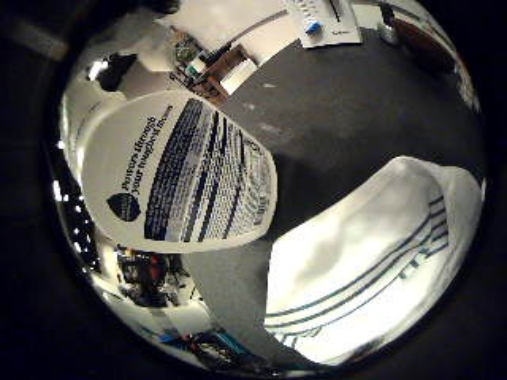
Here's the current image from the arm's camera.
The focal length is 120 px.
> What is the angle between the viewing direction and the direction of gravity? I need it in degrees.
38
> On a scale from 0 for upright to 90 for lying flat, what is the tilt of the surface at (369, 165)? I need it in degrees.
90
